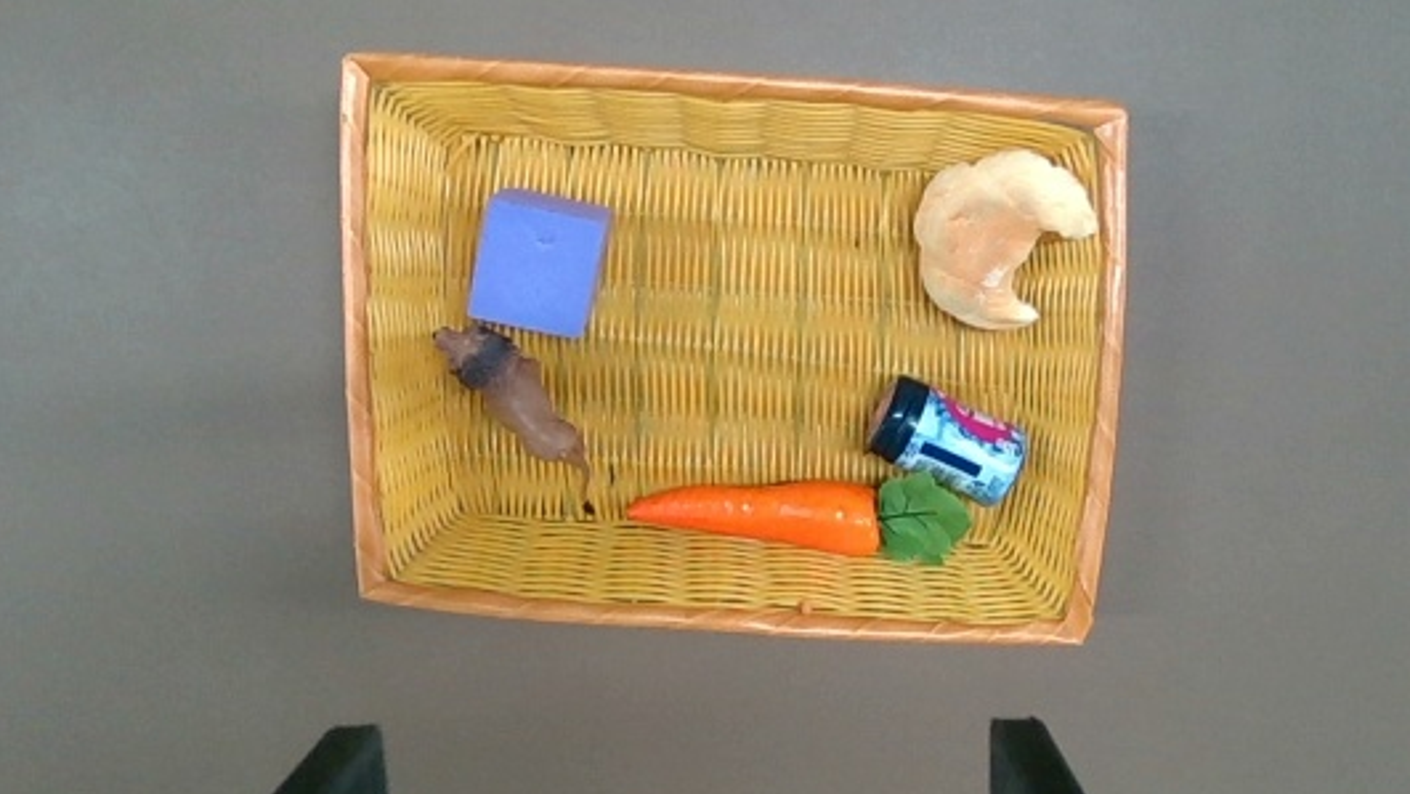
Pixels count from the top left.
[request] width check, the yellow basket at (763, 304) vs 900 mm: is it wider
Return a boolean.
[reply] False
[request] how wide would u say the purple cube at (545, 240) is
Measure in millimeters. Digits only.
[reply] 59
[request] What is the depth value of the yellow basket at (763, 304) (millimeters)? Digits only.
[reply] 581
